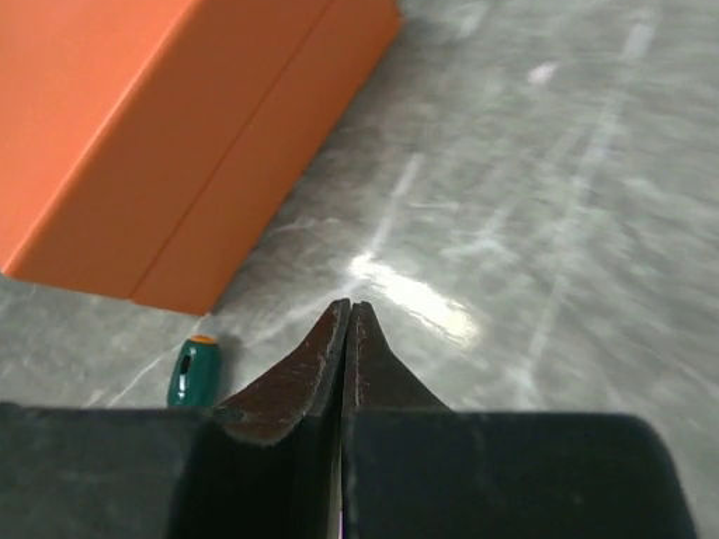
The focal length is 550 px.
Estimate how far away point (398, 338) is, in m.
0.32
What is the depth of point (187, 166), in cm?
26.8
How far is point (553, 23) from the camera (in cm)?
33.8
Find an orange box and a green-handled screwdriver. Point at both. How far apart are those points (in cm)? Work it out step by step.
Orange box: pixel (129, 79), depth ~ 22.8 cm
Green-handled screwdriver: pixel (195, 381), depth ~ 32.3 cm
Gap across the image ~ 14.9 cm
Depth gap = 32.3 - 22.8 = 9.5 cm
Straight-line distance = sqrt(gap across the image**2 + depth gap**2) = sqrt(14.9**2 + 9.5**2) = 17.7 cm
